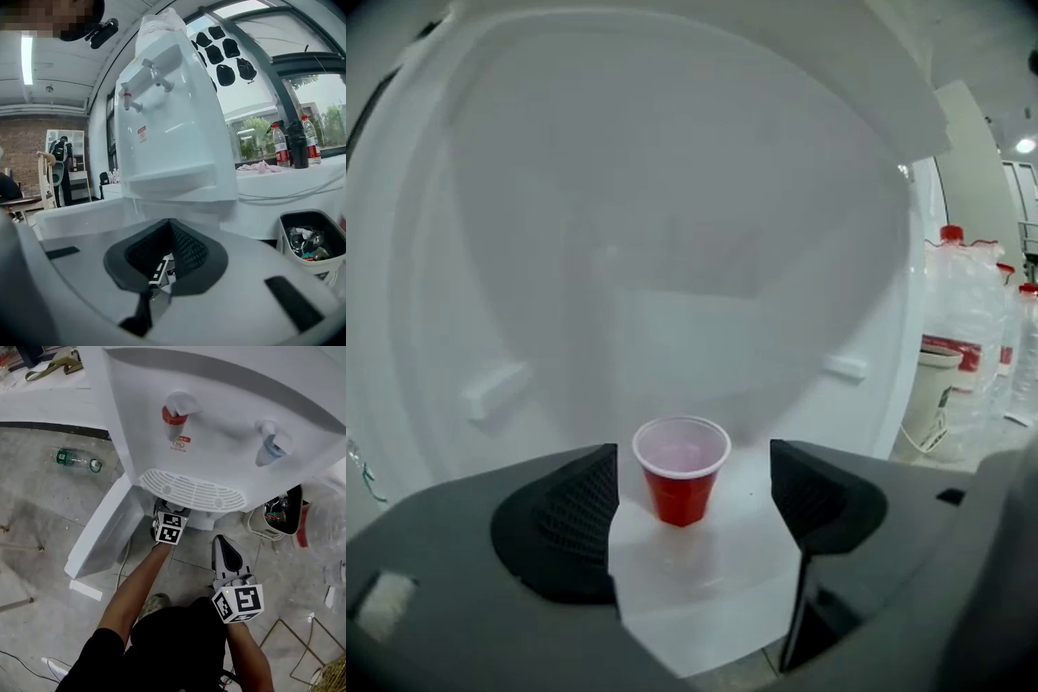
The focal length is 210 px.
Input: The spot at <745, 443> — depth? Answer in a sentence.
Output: The z-distance from the camera to the spot at <745, 443> is 333 mm.
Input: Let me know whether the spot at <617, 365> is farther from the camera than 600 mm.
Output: nope
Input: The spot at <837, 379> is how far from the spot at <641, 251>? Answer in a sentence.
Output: Measured in 3D, the distance from the spot at <641, 251> to the spot at <837, 379> is 360 mm.
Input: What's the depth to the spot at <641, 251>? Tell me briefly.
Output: The spot at <641, 251> is at a depth of 288 mm.
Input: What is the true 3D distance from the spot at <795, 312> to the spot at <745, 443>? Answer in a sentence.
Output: The direct distance between the spot at <795, 312> and the spot at <745, 443> works out to 229 mm.
